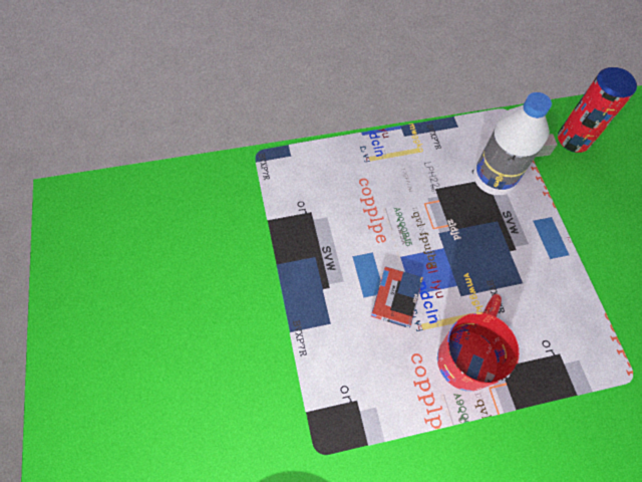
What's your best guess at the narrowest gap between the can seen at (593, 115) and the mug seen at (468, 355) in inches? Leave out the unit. 12
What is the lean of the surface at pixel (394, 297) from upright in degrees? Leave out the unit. 90
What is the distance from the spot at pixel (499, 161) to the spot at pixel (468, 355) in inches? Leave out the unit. 10
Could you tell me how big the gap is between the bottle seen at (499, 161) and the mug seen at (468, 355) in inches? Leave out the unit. 7
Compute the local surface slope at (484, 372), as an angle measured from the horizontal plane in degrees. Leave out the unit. 0
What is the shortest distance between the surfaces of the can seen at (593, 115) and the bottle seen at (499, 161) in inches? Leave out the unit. 4
